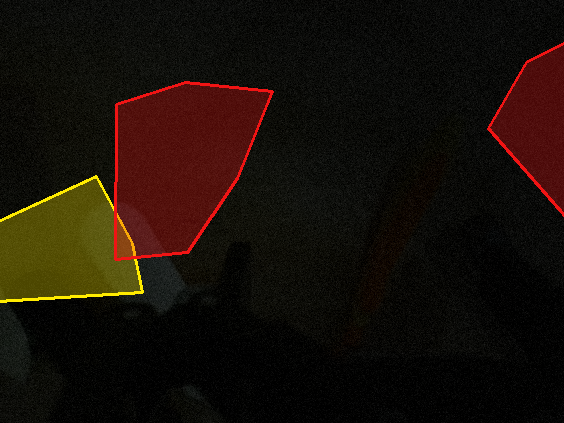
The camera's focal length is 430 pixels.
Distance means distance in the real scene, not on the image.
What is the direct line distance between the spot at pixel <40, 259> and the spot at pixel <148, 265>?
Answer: 58 millimeters.
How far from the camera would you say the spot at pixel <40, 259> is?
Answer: 211 millimeters.
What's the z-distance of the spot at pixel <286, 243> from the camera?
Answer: 214 millimeters.
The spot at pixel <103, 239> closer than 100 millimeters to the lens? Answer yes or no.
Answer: No.
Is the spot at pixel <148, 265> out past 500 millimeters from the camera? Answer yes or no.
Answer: No.
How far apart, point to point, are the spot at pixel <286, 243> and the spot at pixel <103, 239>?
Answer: 85 millimeters.
